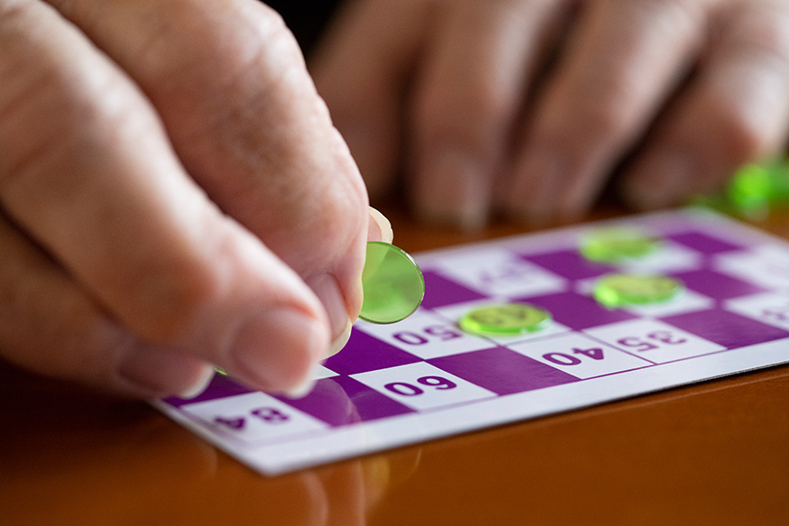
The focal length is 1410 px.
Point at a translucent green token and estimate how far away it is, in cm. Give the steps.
Position in the image: (636, 290)
Edges: (594, 290), (683, 287)
Size in the image = √((683 − 594)² + (290 − 287)²) = 89 px
Actual size ≈ 1.6 cm
Depth = focal length × actual size / size in the image = 1410 × 1.6 / 89 = 25.3 cm
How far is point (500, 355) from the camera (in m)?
0.217
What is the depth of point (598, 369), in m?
0.210
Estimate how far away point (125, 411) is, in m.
0.197
